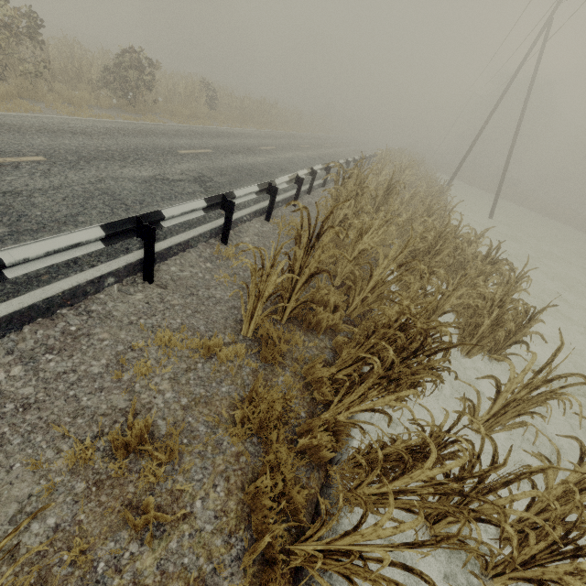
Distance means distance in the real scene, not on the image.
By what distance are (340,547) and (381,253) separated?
12.1 ft

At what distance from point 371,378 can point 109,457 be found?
246cm

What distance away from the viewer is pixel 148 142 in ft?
30.8

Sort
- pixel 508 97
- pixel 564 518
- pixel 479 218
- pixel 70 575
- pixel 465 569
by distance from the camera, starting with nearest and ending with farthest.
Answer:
pixel 70 575, pixel 564 518, pixel 465 569, pixel 479 218, pixel 508 97

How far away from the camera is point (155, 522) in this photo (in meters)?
2.12

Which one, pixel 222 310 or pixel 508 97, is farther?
pixel 508 97

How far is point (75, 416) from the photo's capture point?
2613 millimetres

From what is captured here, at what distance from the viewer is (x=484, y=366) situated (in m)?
6.12

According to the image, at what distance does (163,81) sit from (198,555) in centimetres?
2560

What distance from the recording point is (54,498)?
7.00 feet

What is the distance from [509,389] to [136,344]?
467 centimetres

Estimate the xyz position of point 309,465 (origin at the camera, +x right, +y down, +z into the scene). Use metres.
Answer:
(0.17, 1.76, 2.99)

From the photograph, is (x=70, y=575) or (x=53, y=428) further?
(x=53, y=428)

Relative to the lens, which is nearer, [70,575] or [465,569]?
[70,575]

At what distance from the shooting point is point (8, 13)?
938 centimetres

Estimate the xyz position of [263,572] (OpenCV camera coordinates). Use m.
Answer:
(-0.22, 2.11, 2.21)

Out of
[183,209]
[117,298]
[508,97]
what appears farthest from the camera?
[508,97]

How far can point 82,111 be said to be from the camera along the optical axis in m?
11.0
